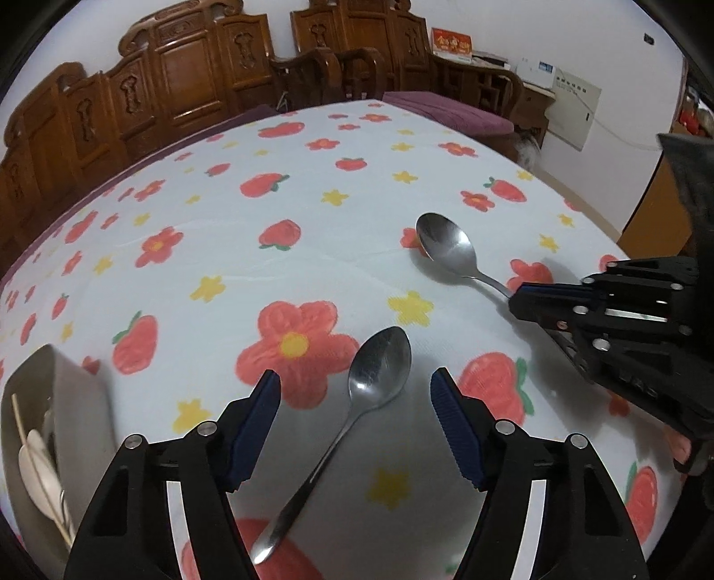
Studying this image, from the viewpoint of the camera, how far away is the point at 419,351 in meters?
0.151

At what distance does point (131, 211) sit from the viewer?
25.8 cm

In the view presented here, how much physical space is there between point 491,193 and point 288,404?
277mm

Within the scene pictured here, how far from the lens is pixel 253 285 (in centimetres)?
18.0

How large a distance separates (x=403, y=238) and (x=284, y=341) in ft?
0.384

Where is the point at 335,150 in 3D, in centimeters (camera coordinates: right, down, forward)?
(-2.6, -19.3, 30.7)

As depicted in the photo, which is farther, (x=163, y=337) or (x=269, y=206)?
(x=269, y=206)

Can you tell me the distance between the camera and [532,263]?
7.63 inches

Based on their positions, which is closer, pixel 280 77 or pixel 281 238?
pixel 281 238

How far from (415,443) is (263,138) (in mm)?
437

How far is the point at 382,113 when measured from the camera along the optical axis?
0.420m

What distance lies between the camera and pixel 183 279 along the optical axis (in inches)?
7.26

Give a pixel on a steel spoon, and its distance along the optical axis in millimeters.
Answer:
(353, 408), 129 millimeters

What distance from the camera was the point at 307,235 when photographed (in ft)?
0.681

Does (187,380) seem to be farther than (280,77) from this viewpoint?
No

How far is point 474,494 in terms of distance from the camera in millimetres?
103

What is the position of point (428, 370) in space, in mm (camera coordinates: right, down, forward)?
(39, 37, 144)

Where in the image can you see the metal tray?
(67,393)

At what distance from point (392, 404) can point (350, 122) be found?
16.76 inches
